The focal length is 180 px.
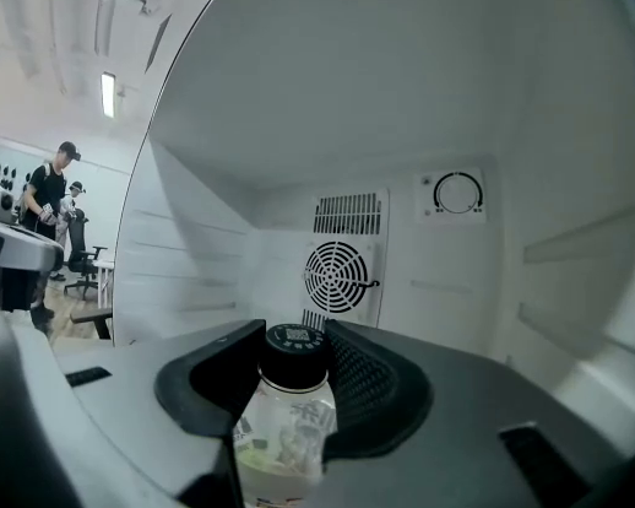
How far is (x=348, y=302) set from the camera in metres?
0.209

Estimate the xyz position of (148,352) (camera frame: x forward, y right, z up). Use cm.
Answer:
(4.5, -5.5, -3.5)

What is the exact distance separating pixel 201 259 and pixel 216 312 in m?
0.093

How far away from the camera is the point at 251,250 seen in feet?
1.034

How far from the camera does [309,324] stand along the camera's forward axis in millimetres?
243

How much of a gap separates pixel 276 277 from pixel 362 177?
190 millimetres

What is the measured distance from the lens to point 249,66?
8.3 centimetres

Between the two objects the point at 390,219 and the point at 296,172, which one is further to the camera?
the point at 296,172

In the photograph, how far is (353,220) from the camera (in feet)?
0.712

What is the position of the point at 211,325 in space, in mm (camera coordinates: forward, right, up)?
(274, -172, -124)

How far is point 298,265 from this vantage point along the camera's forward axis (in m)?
0.261

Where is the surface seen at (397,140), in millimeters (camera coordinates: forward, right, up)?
(142, 75, 99)

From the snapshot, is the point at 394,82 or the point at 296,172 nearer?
the point at 394,82

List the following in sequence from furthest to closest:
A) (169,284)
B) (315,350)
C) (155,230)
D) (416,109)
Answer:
1. (169,284)
2. (155,230)
3. (416,109)
4. (315,350)

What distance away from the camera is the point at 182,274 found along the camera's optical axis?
0.229 meters

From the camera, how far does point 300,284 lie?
256 mm

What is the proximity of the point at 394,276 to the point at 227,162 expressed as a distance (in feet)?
0.837

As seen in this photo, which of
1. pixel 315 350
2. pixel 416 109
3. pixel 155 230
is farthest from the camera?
pixel 155 230

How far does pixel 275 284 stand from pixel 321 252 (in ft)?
0.329

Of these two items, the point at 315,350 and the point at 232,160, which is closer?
the point at 315,350

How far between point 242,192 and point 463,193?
0.310 m

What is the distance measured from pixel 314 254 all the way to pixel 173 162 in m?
0.236

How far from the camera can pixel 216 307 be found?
279 millimetres
